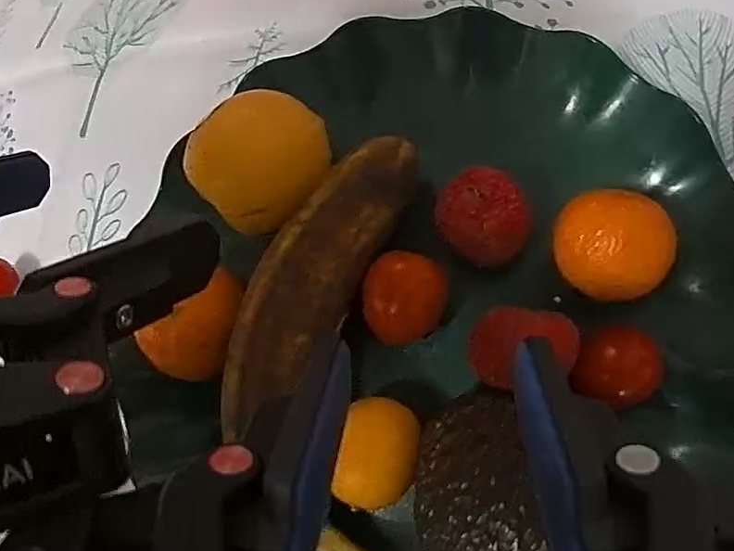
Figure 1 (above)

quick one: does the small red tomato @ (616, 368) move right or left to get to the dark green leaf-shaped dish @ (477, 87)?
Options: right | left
left
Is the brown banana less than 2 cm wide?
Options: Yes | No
No
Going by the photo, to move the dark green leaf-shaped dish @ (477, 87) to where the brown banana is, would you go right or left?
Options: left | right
left
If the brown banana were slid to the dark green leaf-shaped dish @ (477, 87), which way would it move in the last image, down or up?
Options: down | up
up
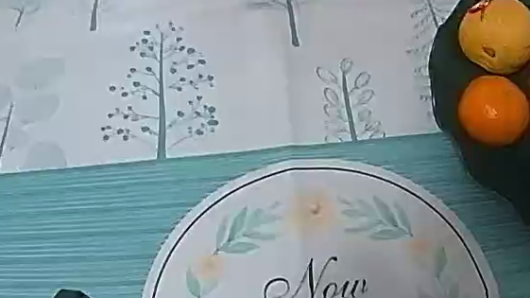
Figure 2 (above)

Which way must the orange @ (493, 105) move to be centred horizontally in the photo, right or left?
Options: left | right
left
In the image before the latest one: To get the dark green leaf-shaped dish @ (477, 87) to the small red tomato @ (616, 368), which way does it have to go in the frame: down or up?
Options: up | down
down
